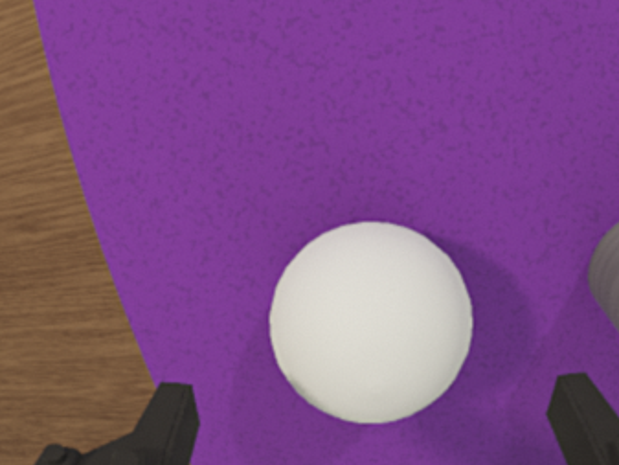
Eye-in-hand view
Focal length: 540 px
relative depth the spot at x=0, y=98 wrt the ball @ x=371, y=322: 0.926 m
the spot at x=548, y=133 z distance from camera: 0.154 m
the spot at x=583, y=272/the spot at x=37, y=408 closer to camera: the spot at x=583, y=272
